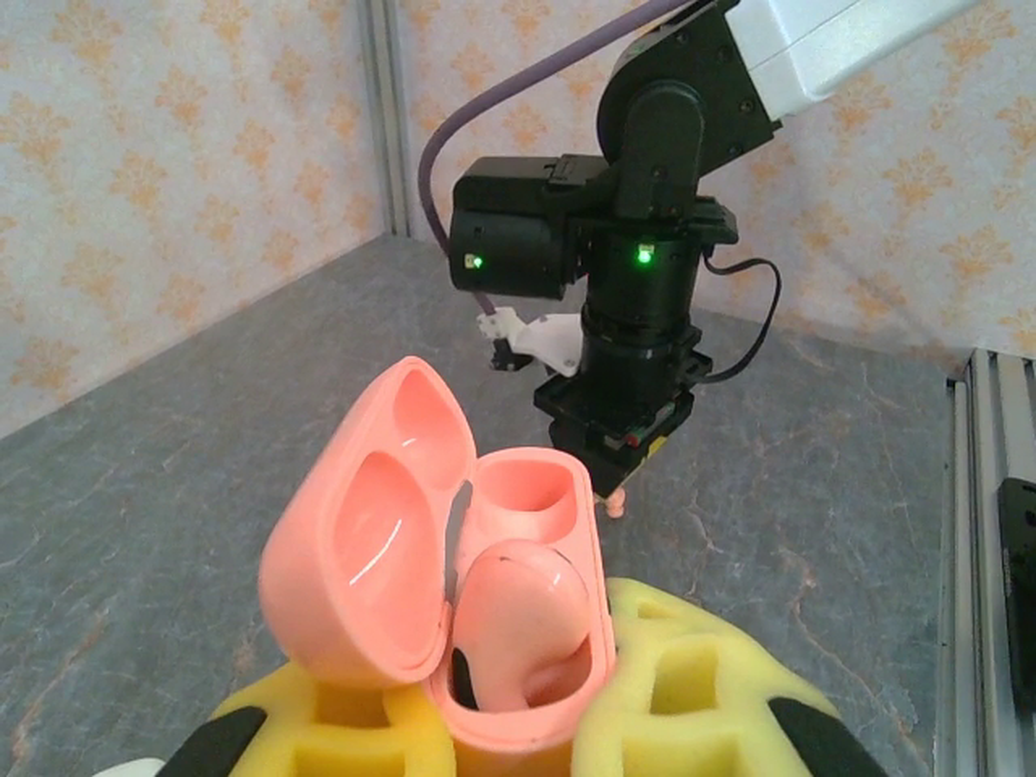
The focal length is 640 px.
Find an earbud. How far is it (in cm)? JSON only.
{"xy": [523, 606], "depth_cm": 7.1}
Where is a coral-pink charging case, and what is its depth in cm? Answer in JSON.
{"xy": [353, 557], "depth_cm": 6.8}
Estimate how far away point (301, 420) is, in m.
0.560
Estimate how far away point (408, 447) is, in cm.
9.5
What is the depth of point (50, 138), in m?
0.529
